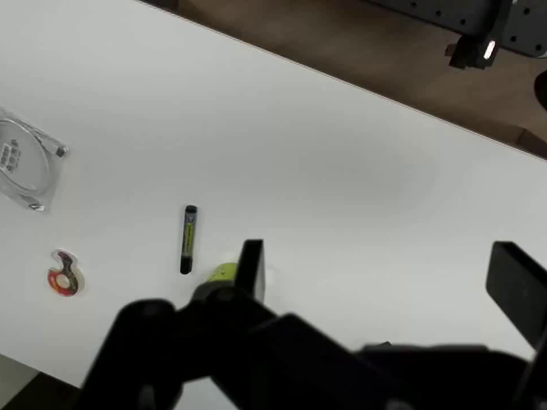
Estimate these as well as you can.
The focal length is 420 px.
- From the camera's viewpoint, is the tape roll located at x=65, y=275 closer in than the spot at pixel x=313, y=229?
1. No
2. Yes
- 1. No
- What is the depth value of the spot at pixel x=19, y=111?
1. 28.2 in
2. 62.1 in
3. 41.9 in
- 1. 28.2 in
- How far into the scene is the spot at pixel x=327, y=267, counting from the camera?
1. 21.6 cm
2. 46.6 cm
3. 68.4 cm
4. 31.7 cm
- 3. 68.4 cm
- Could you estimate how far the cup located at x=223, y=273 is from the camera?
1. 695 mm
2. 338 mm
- 1. 695 mm
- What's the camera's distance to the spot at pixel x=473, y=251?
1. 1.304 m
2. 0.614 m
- 2. 0.614 m
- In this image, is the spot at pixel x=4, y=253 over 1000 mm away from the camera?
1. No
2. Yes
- 1. No
